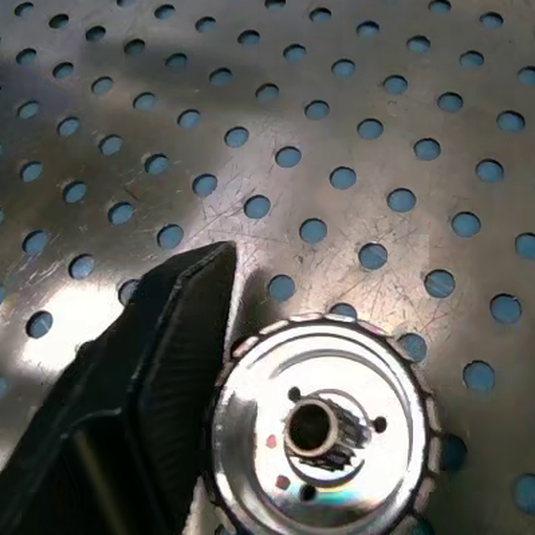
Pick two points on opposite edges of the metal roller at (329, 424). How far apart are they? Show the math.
Physical size ≈ 3.4 cm
Edges: (209, 424), (436, 424)
Size in pixels = 436 - 209 = 227 px
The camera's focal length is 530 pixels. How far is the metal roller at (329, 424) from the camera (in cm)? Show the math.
Distance from the camera = focal length · physical size / size in pixels = 530 · 3.4 / 227 = 7.9 cm
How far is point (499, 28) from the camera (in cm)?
13.6
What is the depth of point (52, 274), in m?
0.119
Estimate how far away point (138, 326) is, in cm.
7.0
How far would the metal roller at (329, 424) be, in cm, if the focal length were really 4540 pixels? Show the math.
Distance from the camera = focal length · physical size / size in pixels = 4540 · 3.4 / 227 = 68.0 cm
